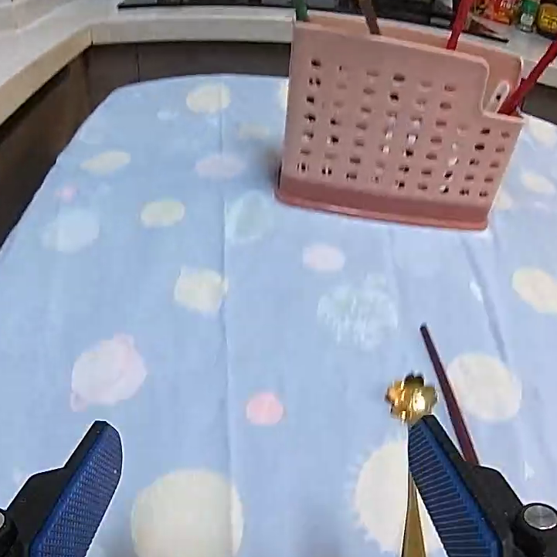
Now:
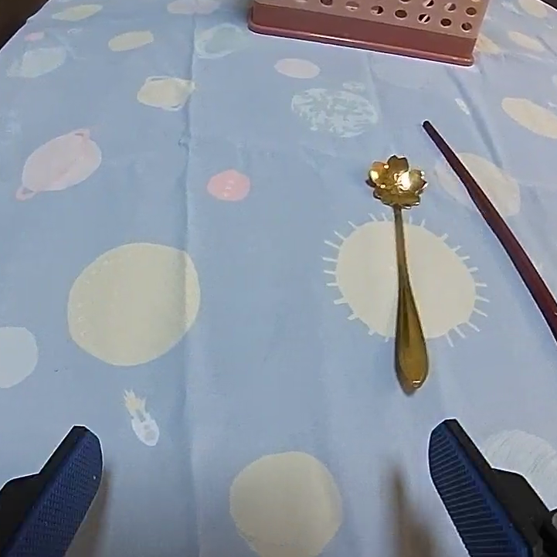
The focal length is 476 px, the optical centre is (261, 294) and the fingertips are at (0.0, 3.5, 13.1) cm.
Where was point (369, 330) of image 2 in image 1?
[381, 548]
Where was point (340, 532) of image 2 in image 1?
out of view
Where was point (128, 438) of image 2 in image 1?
out of view
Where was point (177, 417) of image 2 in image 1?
out of view
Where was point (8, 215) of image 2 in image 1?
[62, 424]
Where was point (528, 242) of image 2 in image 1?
[523, 445]
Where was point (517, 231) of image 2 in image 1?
[515, 434]
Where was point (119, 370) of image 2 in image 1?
out of view
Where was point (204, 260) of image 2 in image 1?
[246, 489]
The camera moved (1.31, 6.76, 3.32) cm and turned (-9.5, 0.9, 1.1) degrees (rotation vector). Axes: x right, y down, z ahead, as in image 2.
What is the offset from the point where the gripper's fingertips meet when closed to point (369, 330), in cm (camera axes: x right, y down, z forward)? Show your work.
Match in image 1: (381, 548)
Lens distortion: too large to triangulate
Depth: about 17.1 cm
Right of the camera = (x - centre x) * depth / focal length = (369 - 261) * 17.1 / 476 = 3.9 cm
Down from the camera = (y - centre y) * depth / focal length = (330 - 294) * 17.1 / 476 = 1.3 cm
From the fingertips = (right, down, depth) - fingertips = (3.9, 1.3, 17.1) - (0.0, 3.5, 13.1) = (3.9, -2.2, 4.0) cm
Would the fingertips close on that exact spot? no
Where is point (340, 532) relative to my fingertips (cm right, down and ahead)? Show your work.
Match in image 1: out of view, so can't triangulate
Depth: about 12.7 cm
Right of the camera: about 2.3 cm
Down from the camera: about 7.0 cm
From the fingertips = (right, down, depth) - fingertips = (2.3, 7.0, 12.7) - (0.0, 3.5, 13.1) = (2.3, 3.5, -0.4) cm
Would the fingertips close on that exact spot? no
